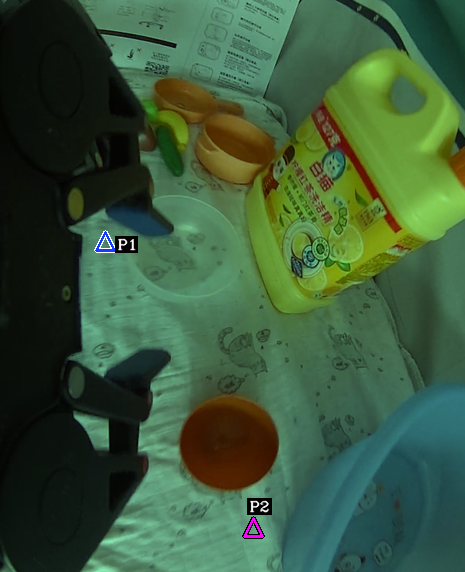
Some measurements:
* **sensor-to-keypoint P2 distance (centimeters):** 18.0
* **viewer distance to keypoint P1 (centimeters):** 23.6
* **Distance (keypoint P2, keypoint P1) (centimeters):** 26.0
